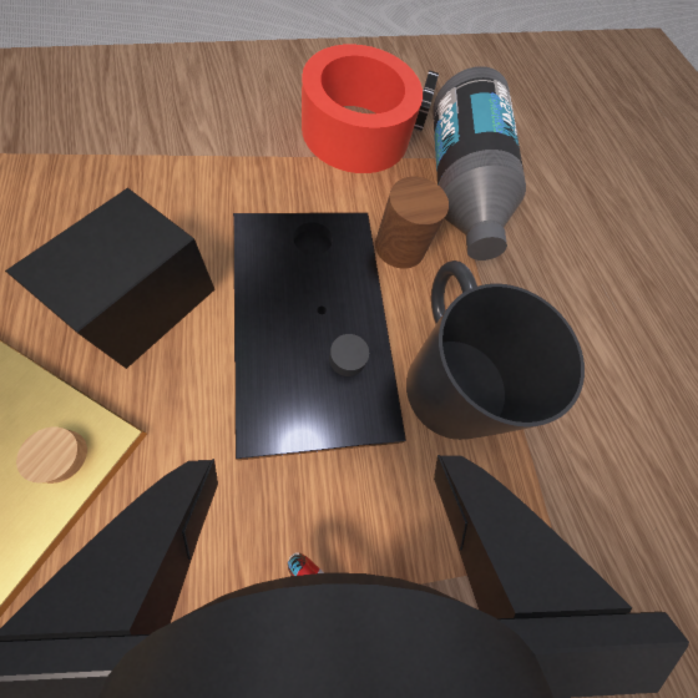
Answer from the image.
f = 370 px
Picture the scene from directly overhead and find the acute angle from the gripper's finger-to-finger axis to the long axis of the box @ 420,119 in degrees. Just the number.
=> 74
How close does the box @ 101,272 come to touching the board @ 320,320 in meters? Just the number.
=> 0.016
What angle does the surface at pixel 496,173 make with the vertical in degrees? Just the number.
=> 56
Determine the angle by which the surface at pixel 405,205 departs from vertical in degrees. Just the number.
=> 90
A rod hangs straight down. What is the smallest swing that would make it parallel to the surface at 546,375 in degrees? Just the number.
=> 3
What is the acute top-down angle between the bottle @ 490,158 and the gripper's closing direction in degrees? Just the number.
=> 86
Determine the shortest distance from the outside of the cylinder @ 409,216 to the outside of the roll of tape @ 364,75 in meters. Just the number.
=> 0.064
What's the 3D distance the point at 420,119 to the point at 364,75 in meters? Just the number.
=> 0.068
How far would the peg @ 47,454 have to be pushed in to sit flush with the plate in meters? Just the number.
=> 0.011
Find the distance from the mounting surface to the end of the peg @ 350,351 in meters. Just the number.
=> 0.014
